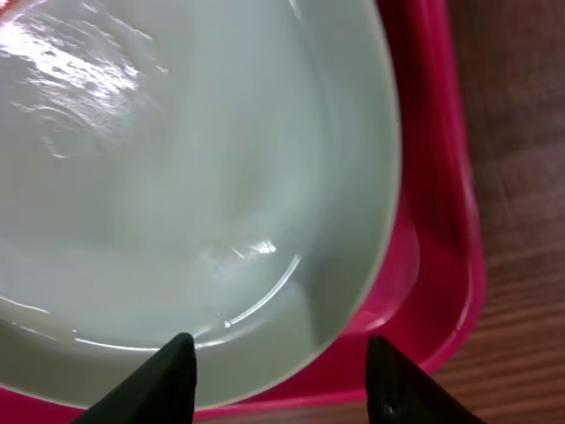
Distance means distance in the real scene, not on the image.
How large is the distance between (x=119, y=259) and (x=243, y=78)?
2.95 inches

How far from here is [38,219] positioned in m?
0.122

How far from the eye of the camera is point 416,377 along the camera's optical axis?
70 mm

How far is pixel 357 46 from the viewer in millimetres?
86

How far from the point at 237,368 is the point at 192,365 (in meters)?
0.043

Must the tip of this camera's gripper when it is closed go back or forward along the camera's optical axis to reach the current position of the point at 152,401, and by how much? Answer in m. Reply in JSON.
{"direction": "back", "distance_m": 0.030}

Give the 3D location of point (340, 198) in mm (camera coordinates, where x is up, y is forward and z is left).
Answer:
(4, 105, -16)

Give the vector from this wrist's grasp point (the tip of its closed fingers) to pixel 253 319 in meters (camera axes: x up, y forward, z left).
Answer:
(-0.002, 0.036, 0.009)

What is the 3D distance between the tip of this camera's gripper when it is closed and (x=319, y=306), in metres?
0.026

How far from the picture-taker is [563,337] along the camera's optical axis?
0.128 m

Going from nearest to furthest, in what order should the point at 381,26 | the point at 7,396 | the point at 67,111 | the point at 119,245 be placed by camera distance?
the point at 381,26, the point at 67,111, the point at 119,245, the point at 7,396

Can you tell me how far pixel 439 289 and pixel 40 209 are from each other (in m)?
0.127

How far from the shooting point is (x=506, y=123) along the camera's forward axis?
95 mm

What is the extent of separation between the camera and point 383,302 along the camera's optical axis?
0.421ft

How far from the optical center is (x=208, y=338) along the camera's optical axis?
13.7cm

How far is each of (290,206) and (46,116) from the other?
0.074m

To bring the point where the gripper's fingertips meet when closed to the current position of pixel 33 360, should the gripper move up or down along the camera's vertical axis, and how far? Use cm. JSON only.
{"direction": "down", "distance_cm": 2.2}

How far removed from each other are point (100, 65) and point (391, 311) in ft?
0.378

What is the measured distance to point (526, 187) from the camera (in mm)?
103

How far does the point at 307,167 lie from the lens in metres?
0.105

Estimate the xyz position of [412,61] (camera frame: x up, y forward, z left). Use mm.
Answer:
(35, 88, -30)

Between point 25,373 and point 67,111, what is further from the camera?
point 25,373

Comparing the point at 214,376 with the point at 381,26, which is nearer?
the point at 381,26

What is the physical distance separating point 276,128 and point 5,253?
0.104m

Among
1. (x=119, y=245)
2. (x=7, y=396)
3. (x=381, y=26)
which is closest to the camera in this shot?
(x=381, y=26)

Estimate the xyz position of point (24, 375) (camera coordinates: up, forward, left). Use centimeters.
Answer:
(-6.0, 14.0, 9.6)

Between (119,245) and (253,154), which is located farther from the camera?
(119,245)
